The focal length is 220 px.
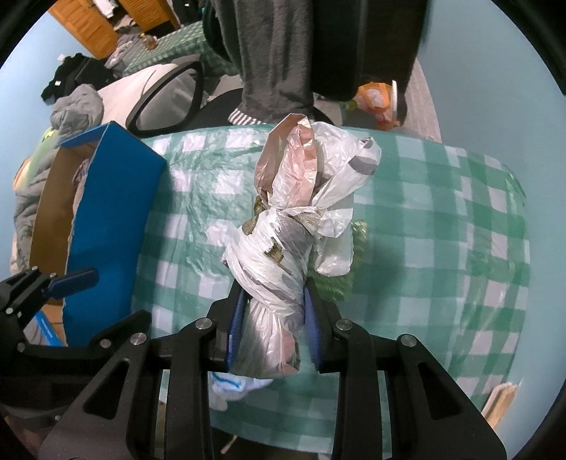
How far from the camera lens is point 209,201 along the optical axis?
25.0cm

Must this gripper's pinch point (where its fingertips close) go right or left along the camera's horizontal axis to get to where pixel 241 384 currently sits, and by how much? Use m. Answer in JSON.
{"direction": "left", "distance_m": 0.030}

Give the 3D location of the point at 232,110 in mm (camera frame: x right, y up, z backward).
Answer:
(-122, 348, -566)

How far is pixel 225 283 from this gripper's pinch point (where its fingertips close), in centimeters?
11.2

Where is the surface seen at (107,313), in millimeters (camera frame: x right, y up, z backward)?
(-212, -107, -204)

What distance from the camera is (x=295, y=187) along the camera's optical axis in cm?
10.6

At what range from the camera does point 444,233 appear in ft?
0.597

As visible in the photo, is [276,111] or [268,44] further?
[276,111]

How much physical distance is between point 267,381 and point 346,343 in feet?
0.488

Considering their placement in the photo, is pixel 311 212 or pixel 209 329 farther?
pixel 311 212

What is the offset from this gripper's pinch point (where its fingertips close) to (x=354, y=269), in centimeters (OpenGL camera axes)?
(7.7, -0.2, -7.0)

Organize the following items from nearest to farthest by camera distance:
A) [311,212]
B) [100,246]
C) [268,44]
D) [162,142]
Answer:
[311,212] < [100,246] < [162,142] < [268,44]

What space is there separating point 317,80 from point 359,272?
0.427m

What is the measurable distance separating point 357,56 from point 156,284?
459 mm

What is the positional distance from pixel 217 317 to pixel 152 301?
0.713 feet

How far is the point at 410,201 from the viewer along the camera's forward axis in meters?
0.199

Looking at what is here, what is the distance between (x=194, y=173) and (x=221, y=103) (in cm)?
45.7

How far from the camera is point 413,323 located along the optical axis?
0.172 m

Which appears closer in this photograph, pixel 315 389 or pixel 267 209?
pixel 267 209

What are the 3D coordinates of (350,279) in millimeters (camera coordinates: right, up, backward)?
(72, -46, -192)

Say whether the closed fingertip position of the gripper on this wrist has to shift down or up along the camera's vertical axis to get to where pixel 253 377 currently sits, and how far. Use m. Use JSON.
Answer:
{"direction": "down", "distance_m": 0.034}

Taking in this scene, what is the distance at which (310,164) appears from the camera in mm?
105

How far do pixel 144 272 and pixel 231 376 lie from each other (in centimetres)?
18.2

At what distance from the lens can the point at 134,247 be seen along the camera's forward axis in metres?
0.252

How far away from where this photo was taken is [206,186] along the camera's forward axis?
256mm

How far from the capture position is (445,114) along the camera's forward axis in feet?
1.399

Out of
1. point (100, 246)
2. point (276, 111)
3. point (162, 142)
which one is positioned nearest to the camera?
point (100, 246)
